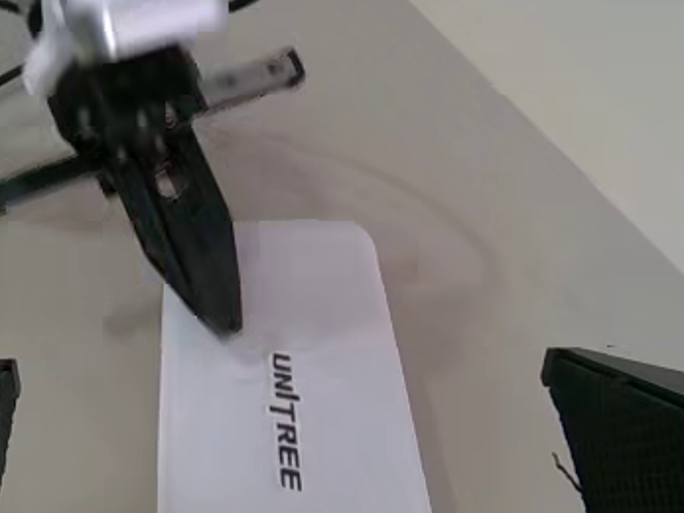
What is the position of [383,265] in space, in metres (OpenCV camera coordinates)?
(0.017, 0.004, 0.351)

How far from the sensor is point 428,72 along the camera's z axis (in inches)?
18.54

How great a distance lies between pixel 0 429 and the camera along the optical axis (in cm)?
9.0

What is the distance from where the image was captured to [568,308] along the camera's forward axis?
1.146ft

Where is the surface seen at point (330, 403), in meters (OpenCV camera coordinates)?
(-0.004, 0.051, 0.270)

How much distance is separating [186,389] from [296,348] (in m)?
0.043

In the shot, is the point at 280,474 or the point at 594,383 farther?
the point at 280,474

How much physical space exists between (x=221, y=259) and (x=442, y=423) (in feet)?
0.340

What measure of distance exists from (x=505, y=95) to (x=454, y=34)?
0.220 ft

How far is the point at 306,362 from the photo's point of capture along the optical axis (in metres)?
0.280

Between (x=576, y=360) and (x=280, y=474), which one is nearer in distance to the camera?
(x=576, y=360)

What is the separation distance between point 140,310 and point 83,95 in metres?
0.099

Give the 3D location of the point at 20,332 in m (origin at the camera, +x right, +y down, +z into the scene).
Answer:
(-0.131, 0.031, 0.302)

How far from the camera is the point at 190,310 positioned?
263mm

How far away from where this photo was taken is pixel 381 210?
37.8 centimetres

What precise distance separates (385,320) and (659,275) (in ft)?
0.482

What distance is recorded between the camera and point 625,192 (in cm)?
41.4

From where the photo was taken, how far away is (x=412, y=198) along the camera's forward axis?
1.271 ft

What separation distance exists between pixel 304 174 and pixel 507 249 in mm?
102

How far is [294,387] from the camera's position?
0.893 ft
